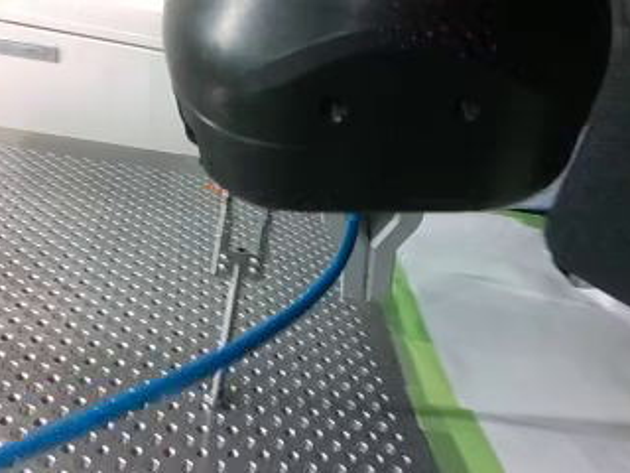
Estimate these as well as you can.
From the viewpoint of this photo, point [591, 278] is 79cm away.
When point [40, 89] and point [140, 298] are compared by camera distance, the farther is point [40, 89].
Comparing point [203, 300] and point [581, 170], the more distant object is point [581, 170].
distance from point [140, 298] to point [581, 170] is roughly 62cm
Going straight from point [40, 89] to point [60, 296] covers 83cm.
Between point [60, 296] and point [286, 428], the object deeper in the scene is point [60, 296].
Straight-line distance, point [591, 278] to point [203, 300]: 53cm.
